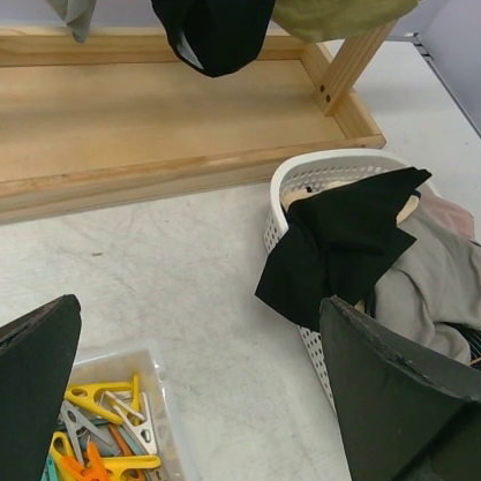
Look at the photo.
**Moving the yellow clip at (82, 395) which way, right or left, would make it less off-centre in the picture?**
Right

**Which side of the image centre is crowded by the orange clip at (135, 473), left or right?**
Left

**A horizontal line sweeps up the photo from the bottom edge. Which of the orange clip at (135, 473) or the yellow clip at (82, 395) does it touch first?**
The orange clip

